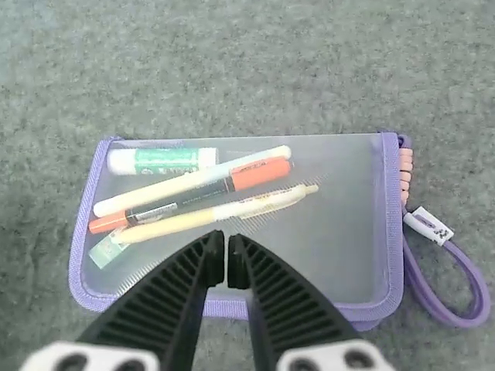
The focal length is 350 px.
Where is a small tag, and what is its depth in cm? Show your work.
Location: (429, 225)
Opposite edges: (421, 234), (435, 217)
Size in pixels = √((435 - 421)² + (234 - 217)²) = 22 px
True size ≈ 1.6 cm
Depth = focal length · true size / size in pixels = 350 · 1.6 / 22 = 25.5 cm
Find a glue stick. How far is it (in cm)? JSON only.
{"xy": [162, 161], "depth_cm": 25.3}
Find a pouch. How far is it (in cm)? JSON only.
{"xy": [339, 232], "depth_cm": 24.5}
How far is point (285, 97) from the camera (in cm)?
29.0
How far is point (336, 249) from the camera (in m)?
0.240
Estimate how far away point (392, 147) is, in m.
0.233
